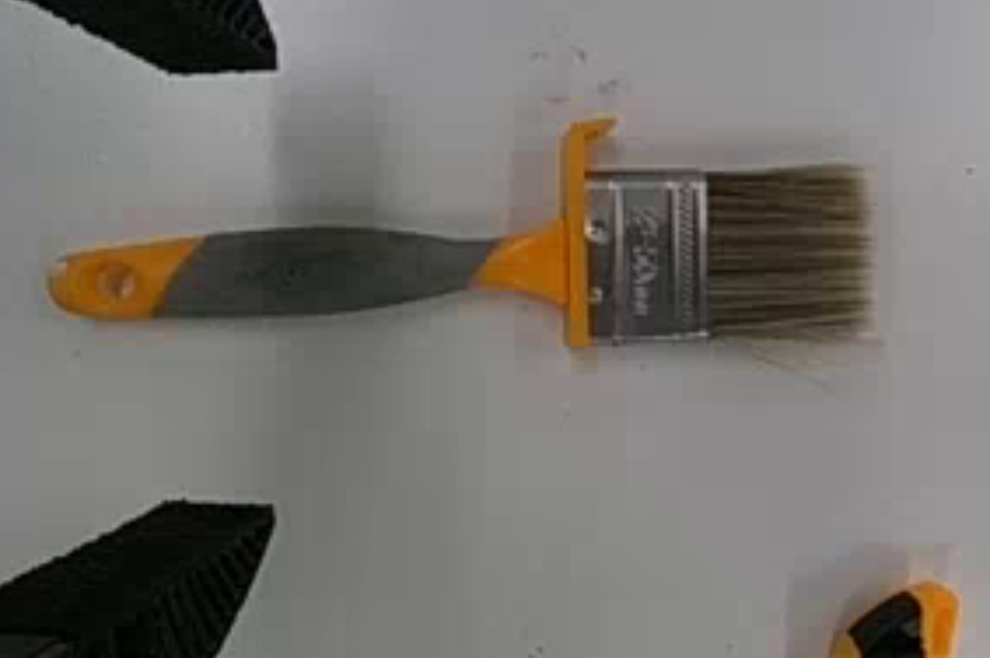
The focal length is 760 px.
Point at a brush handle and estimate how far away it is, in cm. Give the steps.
Location: (323, 271)
Opposite edges: (50, 284), (483, 262)
Apparent size = √((483 − 50)² + (284 − 262)²) = 434 px
True size ≈ 11.4 cm
Distance from the camera = focal length × true size ÷ apparent size = 760 × 11.4 ÷ 434 = 20.0 cm
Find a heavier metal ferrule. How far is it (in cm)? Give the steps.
Location: (645, 204)
Opposite edges: (644, 171), (648, 339)
Apparent size = √((648 − 644)² + (339 − 171)²) = 168 px
True size ≈ 4.8 cm
Distance from the camera = focal length × true size ÷ apparent size = 760 × 4.8 ÷ 168 = 21.7 cm
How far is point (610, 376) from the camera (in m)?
0.229
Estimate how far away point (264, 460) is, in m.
0.217
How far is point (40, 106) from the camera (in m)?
0.205
